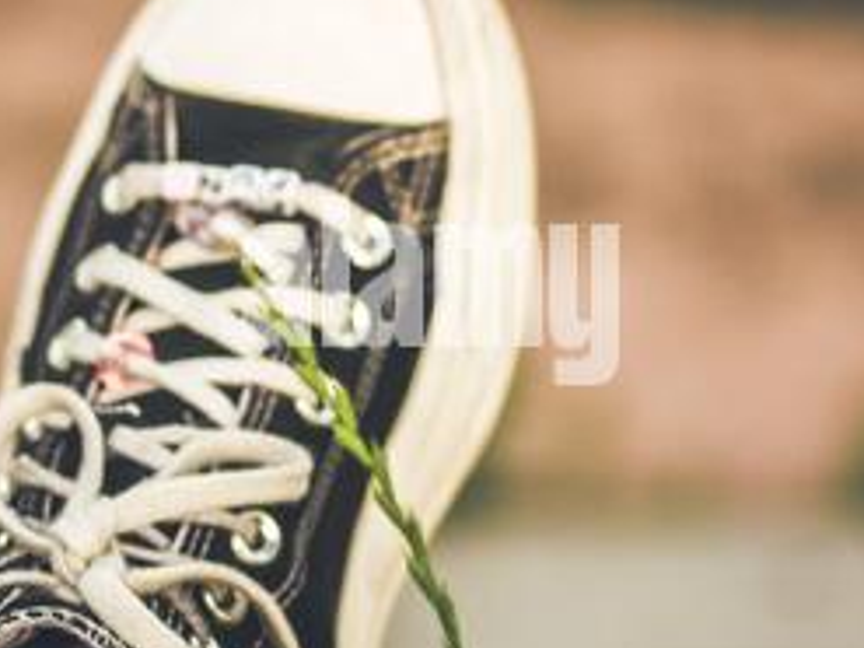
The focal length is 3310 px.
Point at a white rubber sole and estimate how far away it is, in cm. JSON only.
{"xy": [466, 281], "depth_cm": 70.5}
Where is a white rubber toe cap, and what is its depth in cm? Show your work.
Pixel: (302, 22)
Edges: (173, 8), (432, 40)
Apparent size = sqrt((432 - 173)^2 + (40 - 8)^2) = 261 px
True size: about 5.6 cm
Depth = focal length * true size / apparent size = 3310 * 5.6 / 261 = 71.0 cm
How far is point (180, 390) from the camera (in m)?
0.677
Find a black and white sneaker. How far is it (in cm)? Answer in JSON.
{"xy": [187, 373], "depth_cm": 67.9}
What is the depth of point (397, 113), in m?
0.708
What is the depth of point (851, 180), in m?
0.711
